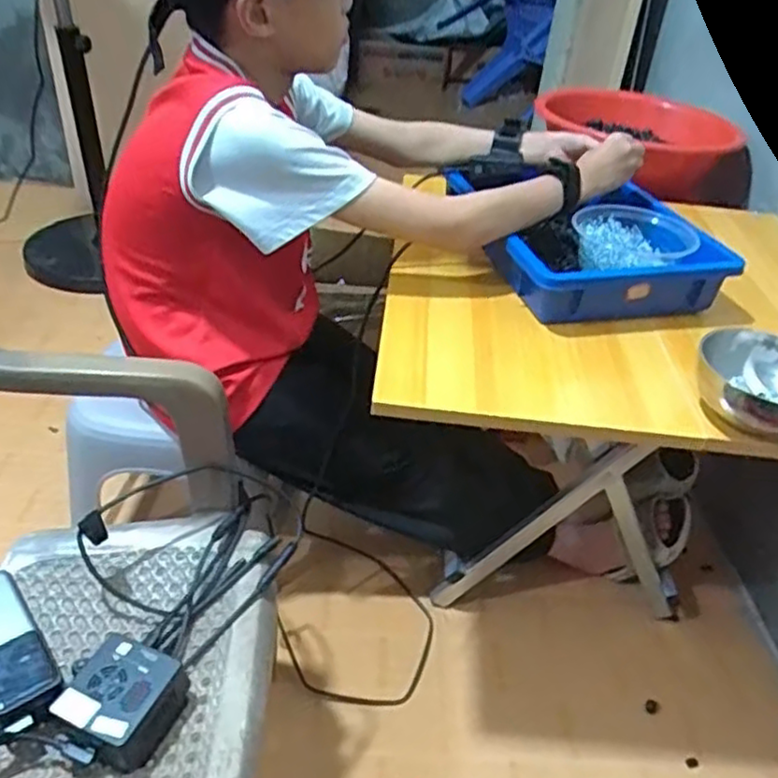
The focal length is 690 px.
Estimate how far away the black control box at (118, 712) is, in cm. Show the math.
Opposite edges: (178, 660), (99, 759)
Real size: about 10.2 cm
Size in pixels = sqrt((178 - 99)^2 + (759 - 660)^2) = 127 px
Distance from the camera = focal length * real size / size in pixels = 690 * 10.2 / 127 = 55.4 cm
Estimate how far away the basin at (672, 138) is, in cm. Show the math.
Opposite edges: (534, 111), (752, 170)
Real size: about 38.7 cm
Size in pixels = sqrt((752 - 534)^2 + (170 - 111)^2) = 226 px
Distance from the camera = focal length * real size / size in pixels = 690 * 38.7 / 226 = 118.2 cm
